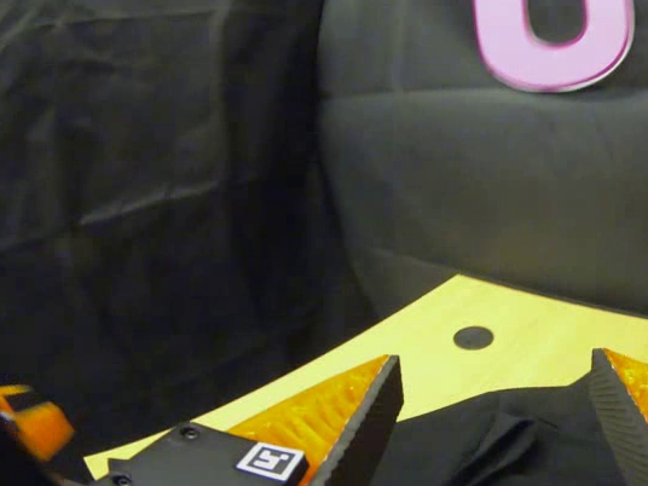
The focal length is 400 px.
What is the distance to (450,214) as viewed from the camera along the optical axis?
47.9 cm

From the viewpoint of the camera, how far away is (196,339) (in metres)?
0.688

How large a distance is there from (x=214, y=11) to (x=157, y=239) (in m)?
0.413

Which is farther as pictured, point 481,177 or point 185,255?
point 185,255

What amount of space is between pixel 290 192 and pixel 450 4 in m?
0.445

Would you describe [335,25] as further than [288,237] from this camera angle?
No

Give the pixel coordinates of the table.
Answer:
(573,347)

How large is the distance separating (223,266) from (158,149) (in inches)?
9.66

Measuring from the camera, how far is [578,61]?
0.950ft

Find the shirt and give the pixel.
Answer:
(499, 479)

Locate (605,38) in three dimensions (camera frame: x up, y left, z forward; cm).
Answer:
(22.6, -24.1, 25.8)

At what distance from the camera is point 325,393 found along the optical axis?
0.399 feet

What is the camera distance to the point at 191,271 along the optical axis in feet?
2.158

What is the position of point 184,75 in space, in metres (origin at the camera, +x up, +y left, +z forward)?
(0.279, 0.249, 0.556)

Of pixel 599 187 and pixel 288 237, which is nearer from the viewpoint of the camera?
pixel 599 187

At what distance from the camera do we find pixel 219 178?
2.101 feet

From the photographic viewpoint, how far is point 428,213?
510 mm

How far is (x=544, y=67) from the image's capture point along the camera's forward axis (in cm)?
31.9

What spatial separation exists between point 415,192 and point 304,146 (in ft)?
0.922
